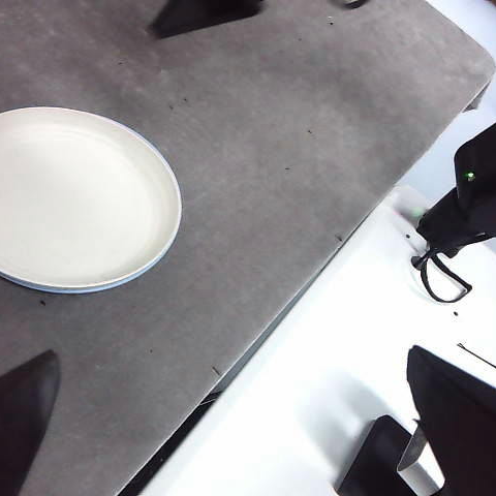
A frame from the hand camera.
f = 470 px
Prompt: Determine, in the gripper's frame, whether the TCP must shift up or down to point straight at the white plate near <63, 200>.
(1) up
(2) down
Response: 2

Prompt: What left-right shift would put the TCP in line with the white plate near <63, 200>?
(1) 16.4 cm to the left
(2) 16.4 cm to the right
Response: 1

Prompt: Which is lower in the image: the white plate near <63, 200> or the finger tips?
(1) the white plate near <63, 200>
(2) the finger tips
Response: 2

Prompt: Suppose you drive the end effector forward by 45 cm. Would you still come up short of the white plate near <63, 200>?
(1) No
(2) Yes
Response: 1

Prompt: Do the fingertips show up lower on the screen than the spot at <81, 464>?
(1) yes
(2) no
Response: 2

